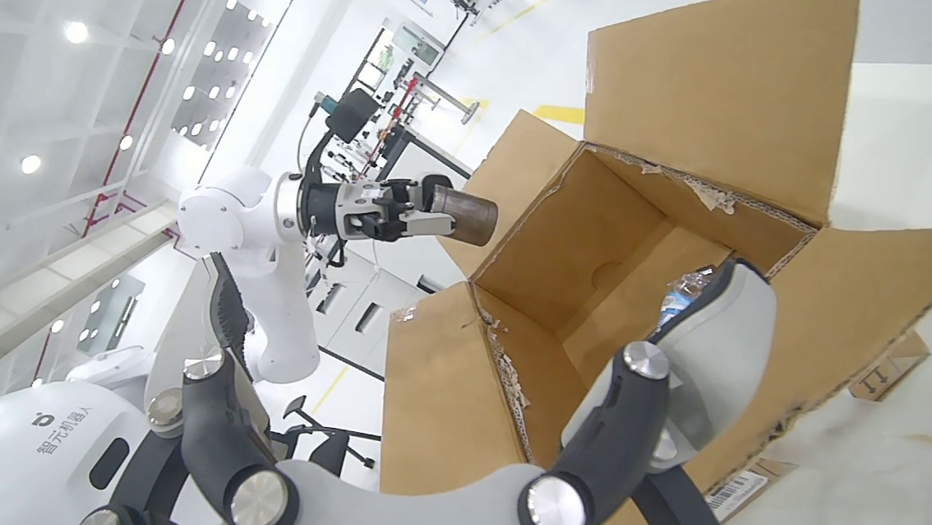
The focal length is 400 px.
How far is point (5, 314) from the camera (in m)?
3.830
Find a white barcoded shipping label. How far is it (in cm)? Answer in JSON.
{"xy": [735, 498], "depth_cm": 29.3}
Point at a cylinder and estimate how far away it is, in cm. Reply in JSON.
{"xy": [472, 215], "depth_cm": 40.9}
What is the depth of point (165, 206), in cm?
587.9
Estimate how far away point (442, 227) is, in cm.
39.8
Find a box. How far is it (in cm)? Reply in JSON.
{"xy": [706, 154], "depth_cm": 27.7}
